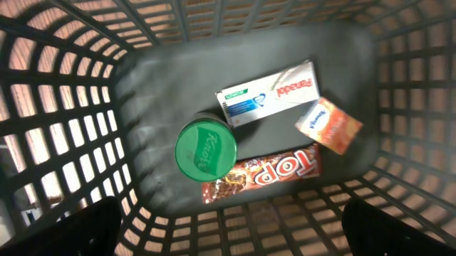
Going by the photo, to move the green lid at pixel (206, 146) to where the red-brown wrapper at pixel (292, 166) is, would you go right or left?
(1) left (2) right
2
To get the orange wrapper at pixel (326, 124) onto the red-brown wrapper at pixel (292, 166), is the required image direction down or up?
(1) up (2) down
2
The green lid at pixel (206, 146) stays put; to reach it, must the red-brown wrapper at pixel (292, 166) move farther from the camera or closer to it?
(1) closer (2) farther
1
